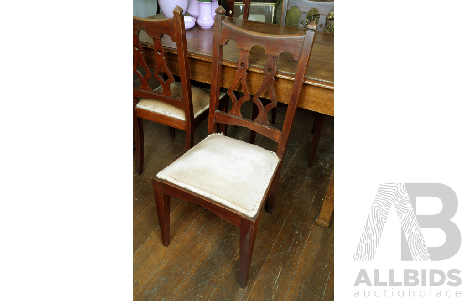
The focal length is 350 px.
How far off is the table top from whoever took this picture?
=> about 1.60 m
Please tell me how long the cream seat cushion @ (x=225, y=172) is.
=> about 0.43 m
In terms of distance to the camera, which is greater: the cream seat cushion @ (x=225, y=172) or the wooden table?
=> the wooden table
